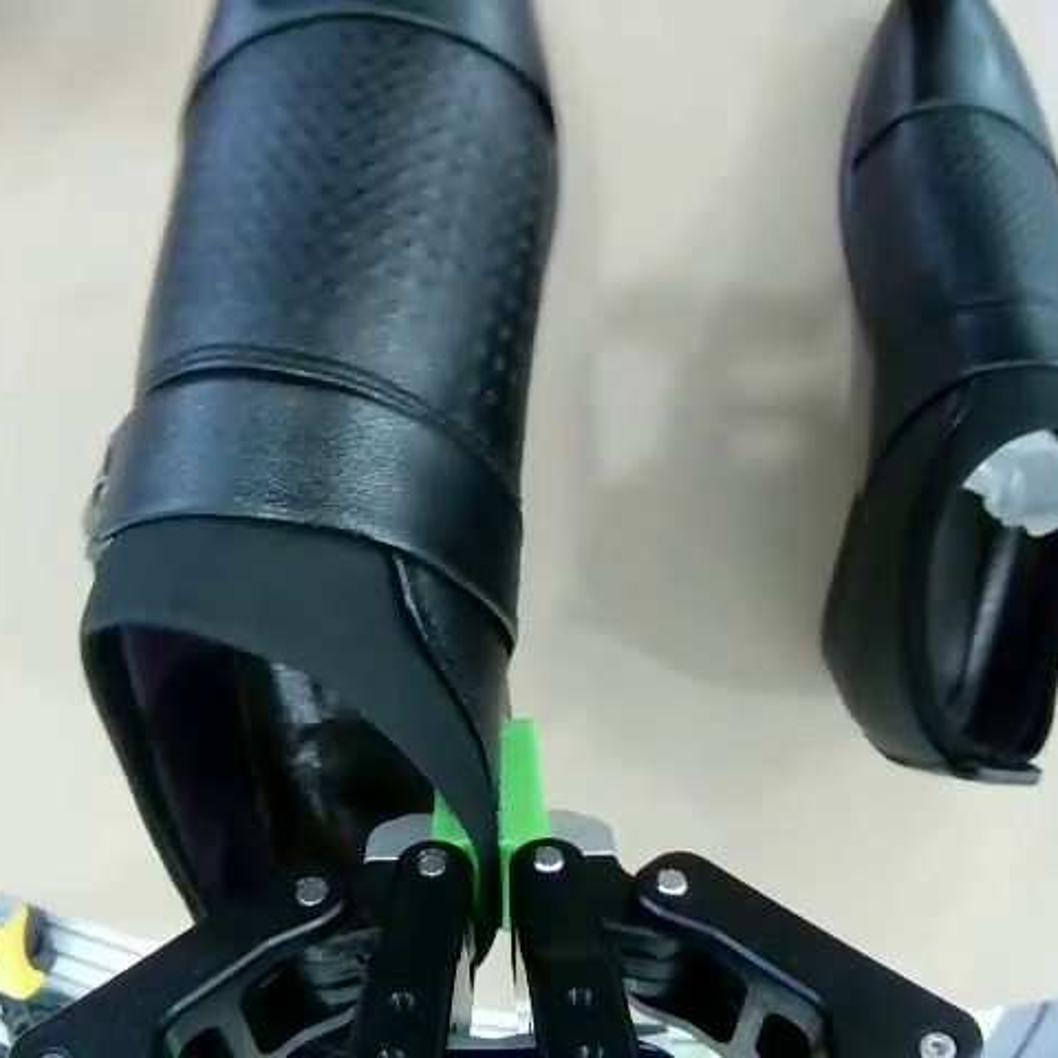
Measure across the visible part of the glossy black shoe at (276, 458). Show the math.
True span ≈ 6.4 cm
Endpoints: (113, 445), (519, 478)
Span in pixels = √((519 - 113)² + (478 - 445)²) = 407 px
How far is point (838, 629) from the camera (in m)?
0.25
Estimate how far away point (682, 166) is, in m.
0.25
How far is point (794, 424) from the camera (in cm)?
26.3
